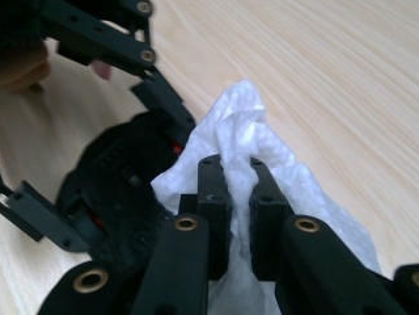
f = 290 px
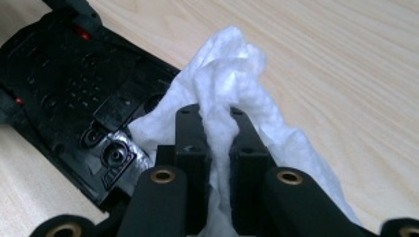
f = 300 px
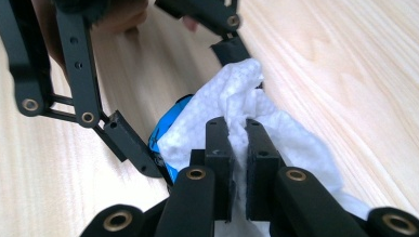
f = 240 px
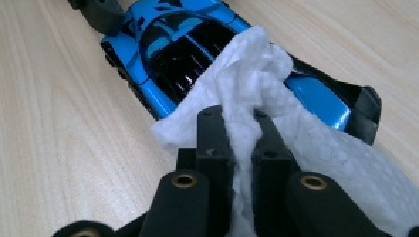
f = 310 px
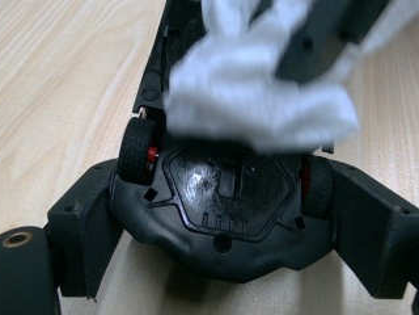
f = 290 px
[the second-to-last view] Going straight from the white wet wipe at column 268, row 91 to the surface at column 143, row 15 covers 0.11 m.
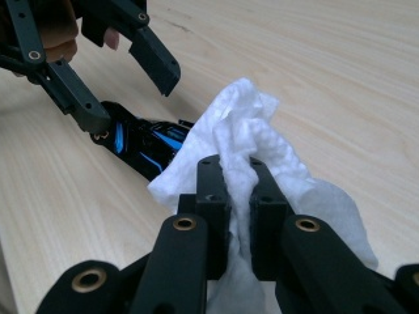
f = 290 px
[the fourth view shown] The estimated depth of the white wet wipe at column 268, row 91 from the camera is 0.10 m.
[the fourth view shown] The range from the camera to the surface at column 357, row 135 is 0.09 m.
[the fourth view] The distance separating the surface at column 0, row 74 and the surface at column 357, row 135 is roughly 0.21 m.
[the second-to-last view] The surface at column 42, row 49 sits 0.17 m from the camera.
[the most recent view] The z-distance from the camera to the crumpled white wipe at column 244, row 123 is 0.10 m.
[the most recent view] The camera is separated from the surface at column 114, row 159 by 0.23 m.
